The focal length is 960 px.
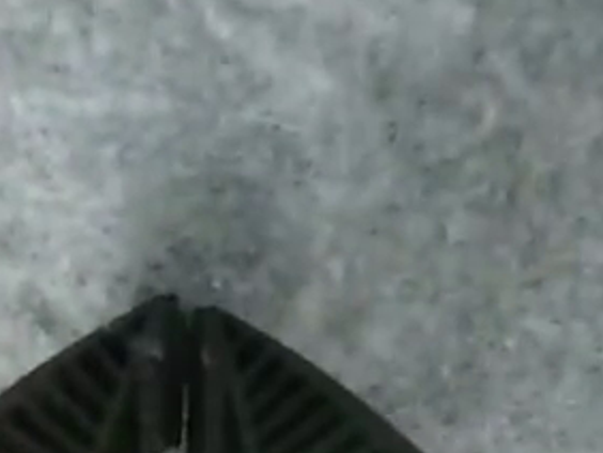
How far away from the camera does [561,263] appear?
120 mm

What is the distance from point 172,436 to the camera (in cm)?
11.0

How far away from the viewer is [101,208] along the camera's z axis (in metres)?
0.112

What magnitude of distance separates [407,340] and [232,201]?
28 mm

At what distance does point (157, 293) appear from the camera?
11.6 cm

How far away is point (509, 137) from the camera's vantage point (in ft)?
0.376

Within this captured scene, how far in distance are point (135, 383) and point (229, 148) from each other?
0.094ft

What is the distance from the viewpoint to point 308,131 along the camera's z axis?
0.368 ft

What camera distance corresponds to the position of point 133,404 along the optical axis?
0.342ft

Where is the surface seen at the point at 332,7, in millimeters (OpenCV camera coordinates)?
(4, -25, 108)

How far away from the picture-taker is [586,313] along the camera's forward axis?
0.400 ft

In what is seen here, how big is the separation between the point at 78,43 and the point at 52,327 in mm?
35

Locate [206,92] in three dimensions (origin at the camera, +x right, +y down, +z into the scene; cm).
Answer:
(-1.1, -1.5, 11.0)

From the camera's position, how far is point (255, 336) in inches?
4.39

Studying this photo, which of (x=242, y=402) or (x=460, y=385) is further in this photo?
(x=460, y=385)

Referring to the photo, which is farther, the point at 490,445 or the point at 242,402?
the point at 490,445

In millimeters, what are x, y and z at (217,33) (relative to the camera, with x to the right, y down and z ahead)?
(-10, -22, 108)

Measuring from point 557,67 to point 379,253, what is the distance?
0.098 feet
